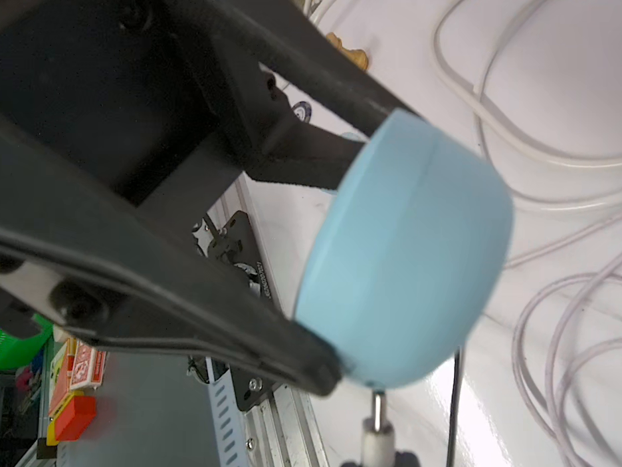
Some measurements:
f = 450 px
1. How far is the spot at pixel (374, 108) from where the picture was taken (mm)?
87
2. Distance to the spot at pixel (82, 15) exceeds distance to the spot at pixel (39, 205) by how much (mm)?
22
3. camera to the spot at pixel (20, 211) distance pls
Use mm.
75
4. For the log: distance between the spot at pixel (22, 30) and the spot at pixel (39, 205) (mm)?
36
5. distance from camera to the spot at pixel (306, 281) (mm)?
68
